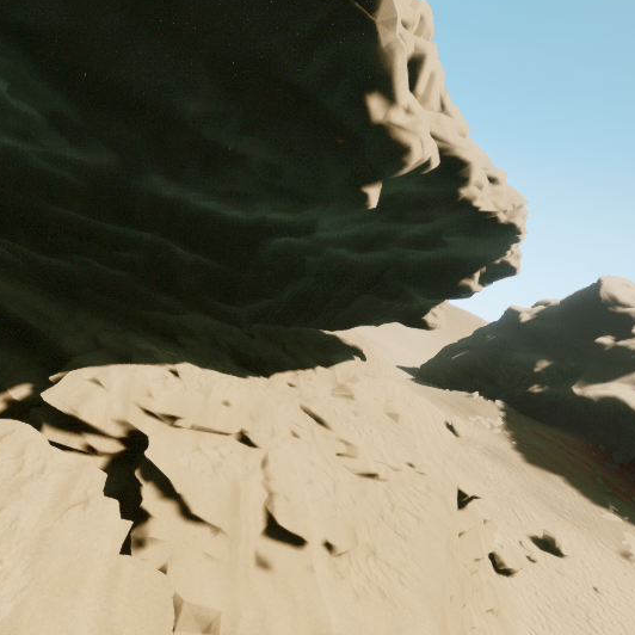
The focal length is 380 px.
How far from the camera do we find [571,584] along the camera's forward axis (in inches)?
675

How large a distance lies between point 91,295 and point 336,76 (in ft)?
35.3

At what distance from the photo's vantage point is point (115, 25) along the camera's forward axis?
189 inches

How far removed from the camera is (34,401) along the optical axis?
838 cm

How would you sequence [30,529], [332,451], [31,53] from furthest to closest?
[332,451]
[31,53]
[30,529]

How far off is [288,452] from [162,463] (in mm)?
3047

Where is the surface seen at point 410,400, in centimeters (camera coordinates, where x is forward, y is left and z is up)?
(1626, -404, -362)

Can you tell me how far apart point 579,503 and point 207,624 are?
29.3 meters

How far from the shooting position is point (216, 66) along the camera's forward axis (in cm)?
544

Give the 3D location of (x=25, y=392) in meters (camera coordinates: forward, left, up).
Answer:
(8.45, 6.23, -1.62)

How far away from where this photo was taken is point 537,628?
13837 mm

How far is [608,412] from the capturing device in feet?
104

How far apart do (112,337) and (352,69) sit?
902 centimetres

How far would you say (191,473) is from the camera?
683 centimetres

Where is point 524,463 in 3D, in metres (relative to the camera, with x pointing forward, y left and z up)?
(29.61, -16.72, -11.81)

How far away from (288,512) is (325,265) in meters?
8.94

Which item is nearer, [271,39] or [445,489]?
[271,39]

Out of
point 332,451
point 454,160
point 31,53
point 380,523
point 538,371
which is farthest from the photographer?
point 538,371

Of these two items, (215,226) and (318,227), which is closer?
(215,226)

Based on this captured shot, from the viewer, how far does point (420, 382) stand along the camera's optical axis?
48.2 metres

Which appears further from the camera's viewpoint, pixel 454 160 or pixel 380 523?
pixel 454 160

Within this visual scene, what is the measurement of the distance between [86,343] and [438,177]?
9847mm

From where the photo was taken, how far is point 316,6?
4.80m
